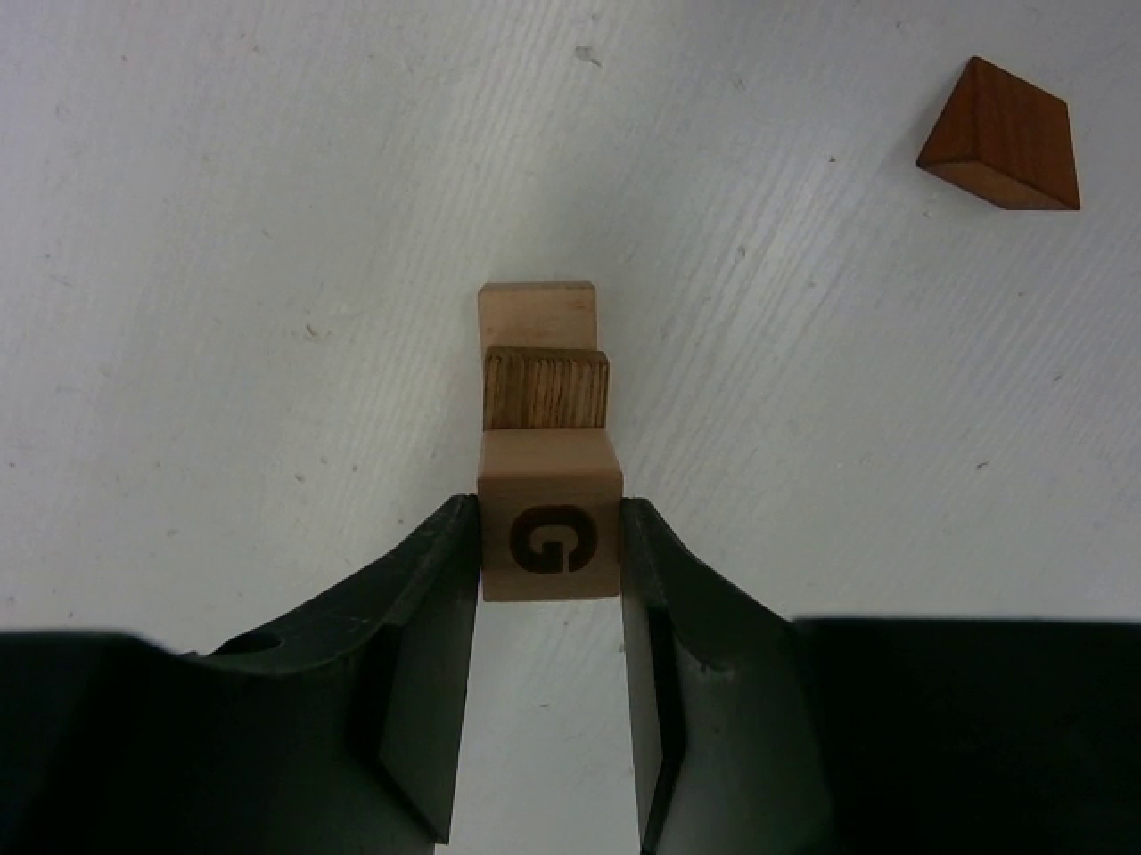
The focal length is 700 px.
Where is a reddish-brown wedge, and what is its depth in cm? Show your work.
Pixel: (1002, 139)
Edges: (941, 108), (1075, 175)
Size in pixels = sqrt((1075 - 941)**2 + (175 - 108)**2) = 150 px
True size ~ 3.6 cm
Depth = focal length * true size / size in pixels = 700 * 3.6 / 150 = 16.8 cm
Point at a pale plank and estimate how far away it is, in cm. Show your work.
Pixel: (533, 309)
Edges: (478, 320), (596, 315)
Size in pixels = sqrt((596 - 478)**2 + (320 - 315)**2) = 118 px
True size ~ 3.0 cm
Depth = focal length * true size / size in pixels = 700 * 3.0 / 118 = 17.8 cm
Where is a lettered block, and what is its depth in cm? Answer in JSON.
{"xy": [551, 535], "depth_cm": 14.8}
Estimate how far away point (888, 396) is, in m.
0.206
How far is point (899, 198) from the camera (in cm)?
18.8
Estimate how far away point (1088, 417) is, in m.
0.211
